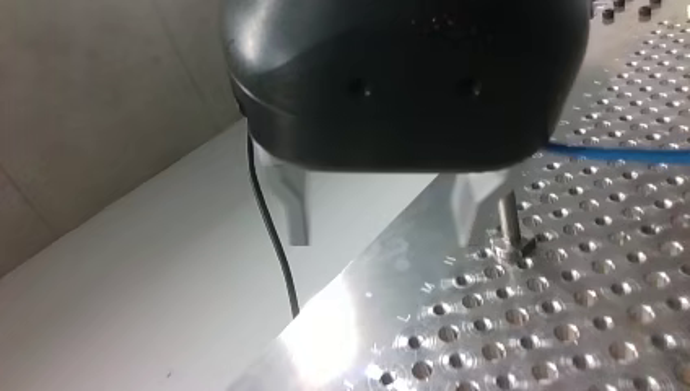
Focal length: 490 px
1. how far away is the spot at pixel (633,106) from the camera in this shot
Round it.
31 centimetres.
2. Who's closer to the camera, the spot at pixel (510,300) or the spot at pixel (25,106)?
The spot at pixel (510,300).
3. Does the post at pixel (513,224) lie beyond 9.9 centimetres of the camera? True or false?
True.
